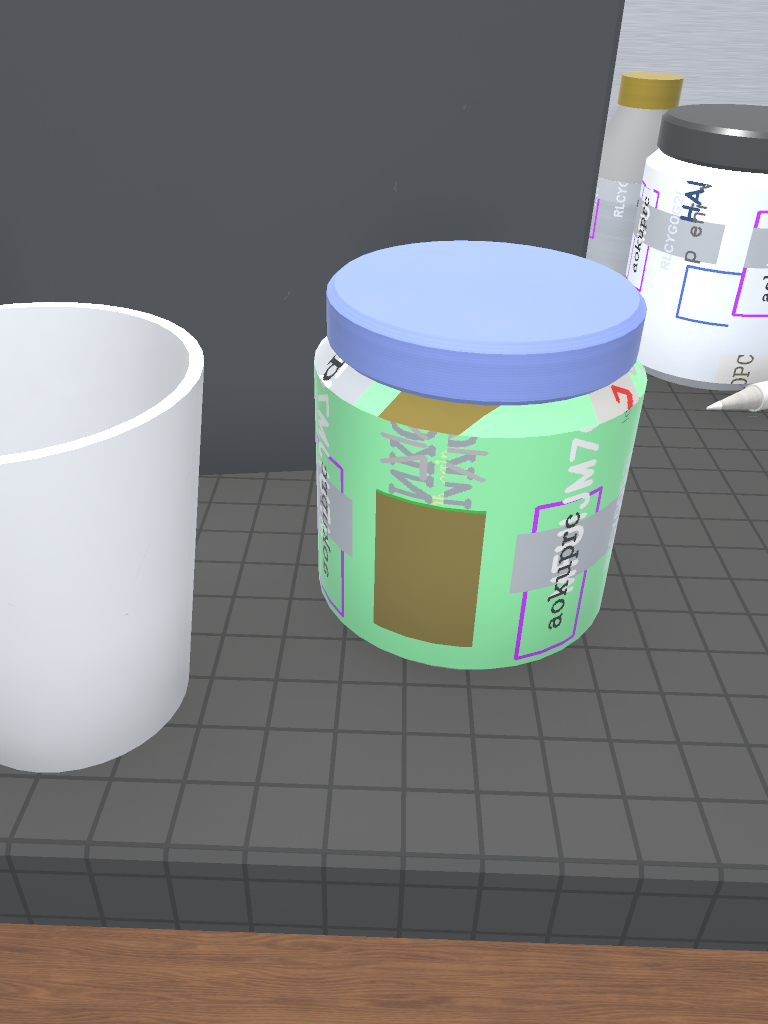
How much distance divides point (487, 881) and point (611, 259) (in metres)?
0.35

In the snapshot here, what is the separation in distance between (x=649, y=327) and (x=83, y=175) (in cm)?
24.6

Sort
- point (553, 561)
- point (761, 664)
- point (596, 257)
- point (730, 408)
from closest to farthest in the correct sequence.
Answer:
point (553, 561), point (761, 664), point (730, 408), point (596, 257)

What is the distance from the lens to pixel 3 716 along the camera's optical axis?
0.19 metres

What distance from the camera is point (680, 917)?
0.631 feet

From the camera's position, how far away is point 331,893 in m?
0.19

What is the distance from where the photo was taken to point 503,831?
0.628ft

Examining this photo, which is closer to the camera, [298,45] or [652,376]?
[298,45]

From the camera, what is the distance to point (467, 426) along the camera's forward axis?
189mm

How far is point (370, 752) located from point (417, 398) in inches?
3.39

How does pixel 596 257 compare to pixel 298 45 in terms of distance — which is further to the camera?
pixel 596 257

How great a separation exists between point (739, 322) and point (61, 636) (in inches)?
12.04

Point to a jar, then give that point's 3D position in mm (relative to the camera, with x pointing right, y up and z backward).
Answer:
[473, 447], at (20, 14, -190)

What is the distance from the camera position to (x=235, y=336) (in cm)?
28.9

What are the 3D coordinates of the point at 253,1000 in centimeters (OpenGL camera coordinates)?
(-15.2, -56.8, -100.2)

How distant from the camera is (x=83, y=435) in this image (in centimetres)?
22.1

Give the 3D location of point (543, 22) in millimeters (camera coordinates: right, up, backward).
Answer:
(46, 141, -249)

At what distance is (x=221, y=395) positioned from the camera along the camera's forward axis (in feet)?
0.98
